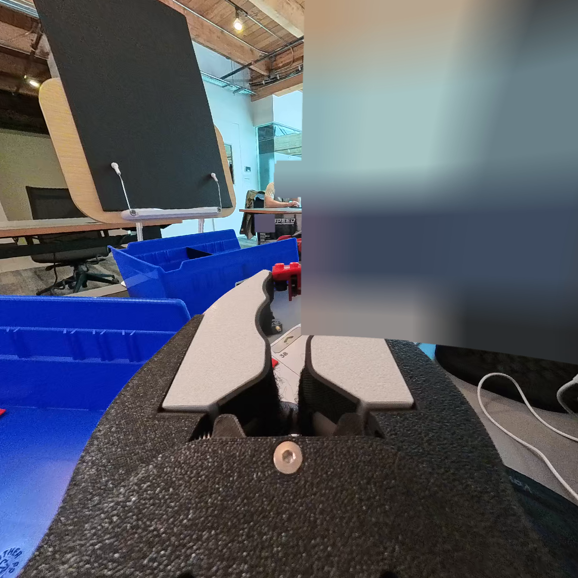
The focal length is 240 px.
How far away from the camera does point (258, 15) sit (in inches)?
139.67

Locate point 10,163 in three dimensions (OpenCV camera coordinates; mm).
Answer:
(-5205, -2354, 4530)

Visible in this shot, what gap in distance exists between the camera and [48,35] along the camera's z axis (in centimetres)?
38.7

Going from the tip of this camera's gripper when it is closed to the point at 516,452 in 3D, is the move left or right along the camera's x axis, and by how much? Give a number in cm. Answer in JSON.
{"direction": "right", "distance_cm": 17.1}

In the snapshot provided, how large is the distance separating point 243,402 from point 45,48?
6.58 meters

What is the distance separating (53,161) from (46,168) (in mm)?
212

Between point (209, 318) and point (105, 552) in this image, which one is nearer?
point (105, 552)

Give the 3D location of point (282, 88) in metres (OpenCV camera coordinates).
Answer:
(-0.122, -3.946, 4.776)

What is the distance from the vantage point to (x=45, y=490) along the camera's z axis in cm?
15.5

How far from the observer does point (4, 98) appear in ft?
14.78

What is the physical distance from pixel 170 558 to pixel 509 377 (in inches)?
11.66

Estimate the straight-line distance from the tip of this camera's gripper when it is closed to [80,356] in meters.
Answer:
0.18

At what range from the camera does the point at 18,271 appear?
3203 mm

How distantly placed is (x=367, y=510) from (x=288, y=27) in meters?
5.06

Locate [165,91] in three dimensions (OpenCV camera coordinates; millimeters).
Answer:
(-264, -422, 517)

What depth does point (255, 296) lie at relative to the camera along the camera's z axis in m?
0.10

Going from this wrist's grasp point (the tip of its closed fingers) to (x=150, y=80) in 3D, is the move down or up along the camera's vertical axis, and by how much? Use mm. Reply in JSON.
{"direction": "up", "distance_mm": 419}

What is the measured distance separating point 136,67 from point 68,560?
0.70 meters

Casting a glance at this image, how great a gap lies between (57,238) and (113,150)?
1559 mm

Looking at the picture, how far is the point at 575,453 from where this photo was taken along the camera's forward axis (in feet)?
0.59

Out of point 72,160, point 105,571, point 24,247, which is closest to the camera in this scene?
point 105,571

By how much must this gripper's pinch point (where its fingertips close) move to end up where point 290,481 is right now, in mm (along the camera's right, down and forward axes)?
(0, 46, -98)

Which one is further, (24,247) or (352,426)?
(24,247)

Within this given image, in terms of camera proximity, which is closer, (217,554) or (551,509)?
(217,554)

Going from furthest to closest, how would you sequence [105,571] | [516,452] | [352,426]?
[516,452] > [352,426] > [105,571]

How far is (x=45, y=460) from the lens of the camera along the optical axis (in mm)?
173

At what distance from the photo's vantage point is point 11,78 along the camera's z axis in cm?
442.5
